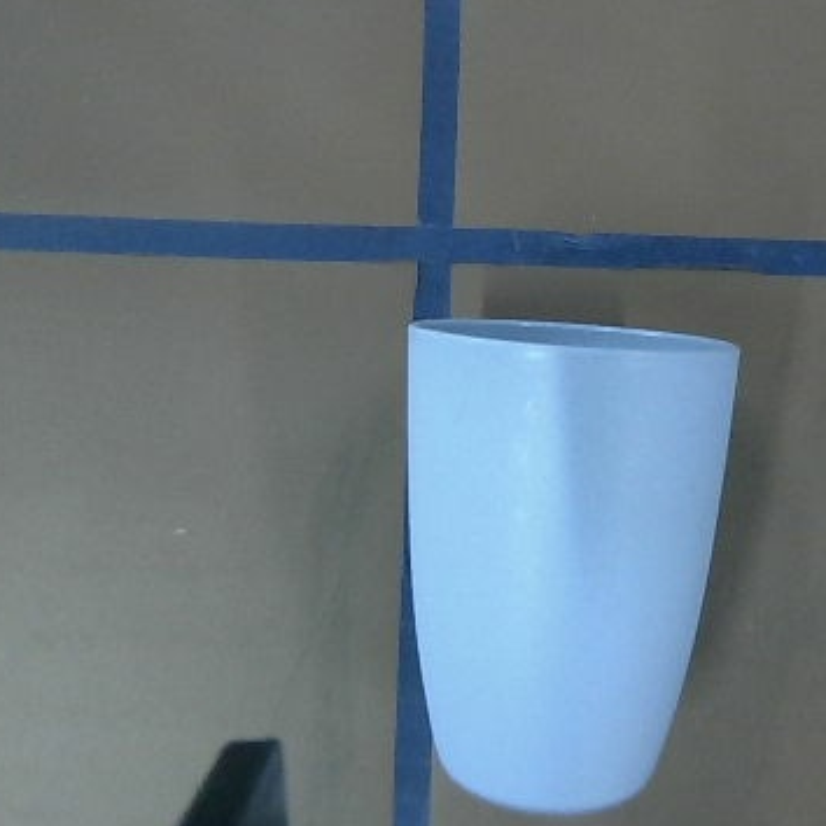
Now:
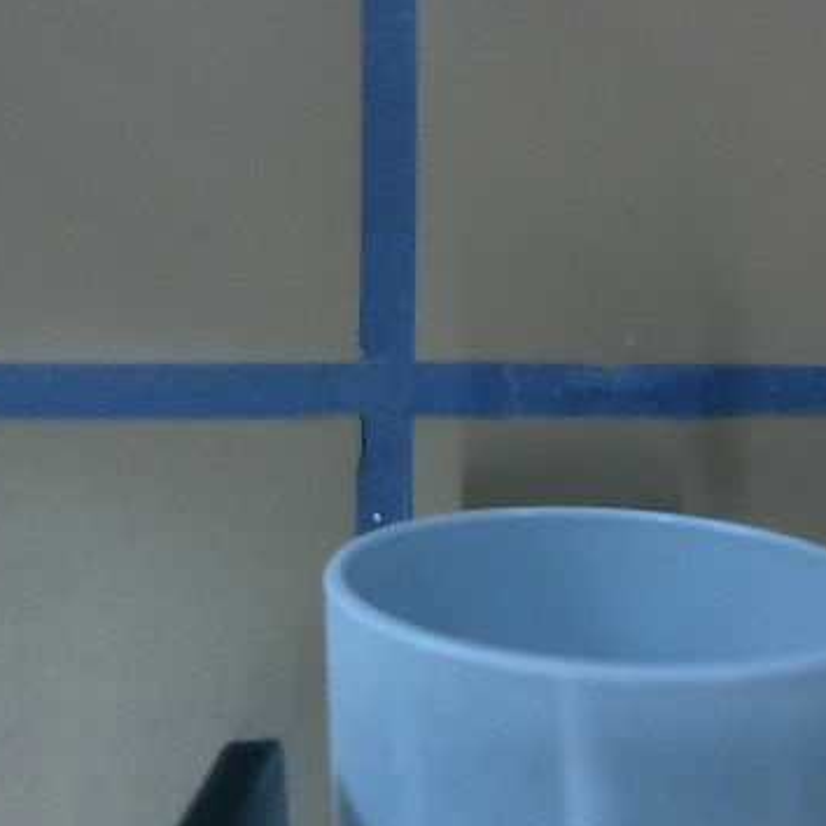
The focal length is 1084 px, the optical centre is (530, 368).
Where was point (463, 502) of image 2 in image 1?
[484, 316]
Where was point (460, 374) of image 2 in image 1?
[482, 236]
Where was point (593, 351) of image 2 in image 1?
[569, 224]
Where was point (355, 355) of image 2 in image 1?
[415, 222]
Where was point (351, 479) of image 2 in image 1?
[409, 303]
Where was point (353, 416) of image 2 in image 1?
[413, 262]
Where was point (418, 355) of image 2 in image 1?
[456, 223]
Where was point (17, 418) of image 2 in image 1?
[190, 257]
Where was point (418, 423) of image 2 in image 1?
[455, 268]
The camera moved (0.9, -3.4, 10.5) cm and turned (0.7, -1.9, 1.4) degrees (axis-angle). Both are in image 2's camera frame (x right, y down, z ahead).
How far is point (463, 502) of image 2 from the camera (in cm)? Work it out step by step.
Match in image 1: (484, 316)
Lens distortion: small
Without the rotation = (484, 316) rotated by (-0.7, 1.9, -1.4) degrees = (519, 330)
Parallax in y = 330 - 502 = -172 px
Pixels from centre = 330 - 368 = -38 px
Depth = (focal length · move down - pixels from centre · move ahead) / parallax = (1084 · (-3.4) - (-38) · 10.5) / (-172) = (-3685.6 - (-399)) / (-172) = -3286.6 / (-172) = 19.1 cm
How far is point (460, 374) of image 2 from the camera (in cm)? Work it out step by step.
Match in image 1: (482, 236)
Lens distortion: small
Without the rotation = (482, 236) rotated by (-0.7, 1.9, -1.4) degrees = (515, 250)
Parallax in y = 250 - 374 = -124 px
Pixels from centre = 250 - 368 = -118 px
Depth = (focal length · move down - pixels from centre · move ahead) / parallax = (1084 · (-3.4) - (-118) · 10.5) / (-124) = (-3685.6 - (-1239)) / (-124) = -2446.6 / (-124) = 19.7 cm
